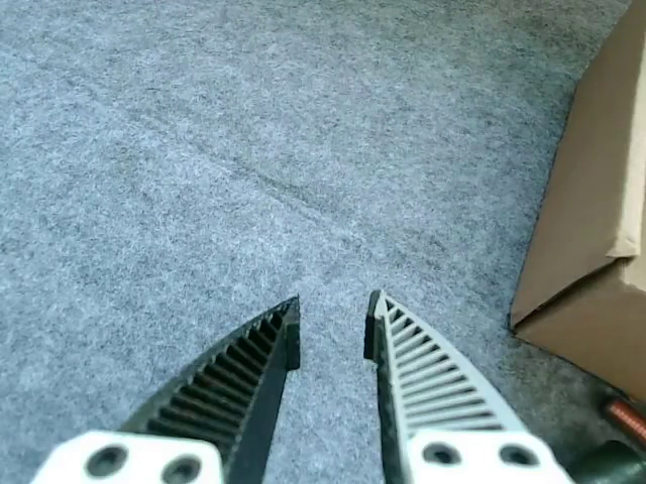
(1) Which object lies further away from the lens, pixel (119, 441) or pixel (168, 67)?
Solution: Pixel (168, 67) is the more distant one.
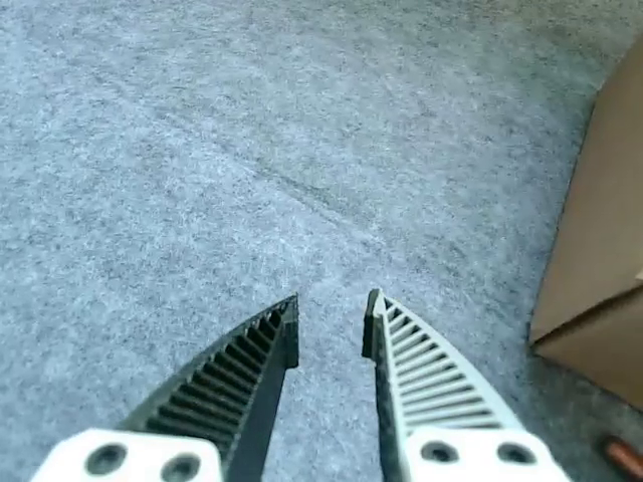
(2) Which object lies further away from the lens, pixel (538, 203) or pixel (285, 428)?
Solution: Pixel (538, 203) is the more distant one.
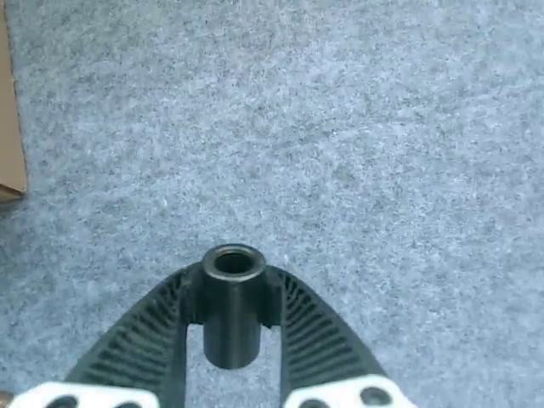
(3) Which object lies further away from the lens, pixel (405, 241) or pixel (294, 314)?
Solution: Pixel (405, 241) is the more distant one.
